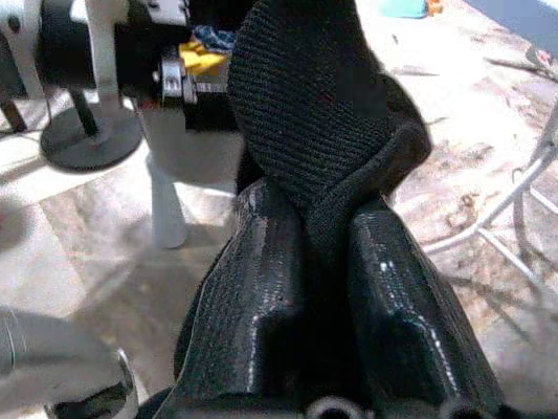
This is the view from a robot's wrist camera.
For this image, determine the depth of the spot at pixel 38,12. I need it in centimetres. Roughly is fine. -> Approximately 21 centimetres.
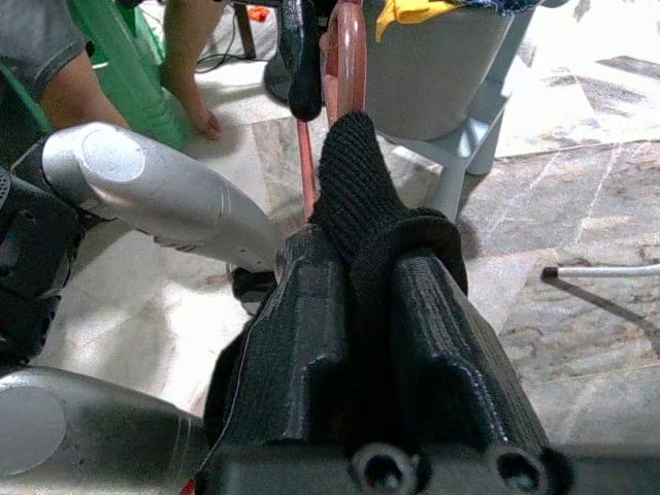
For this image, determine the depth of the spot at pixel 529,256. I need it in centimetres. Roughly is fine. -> Approximately 101 centimetres.
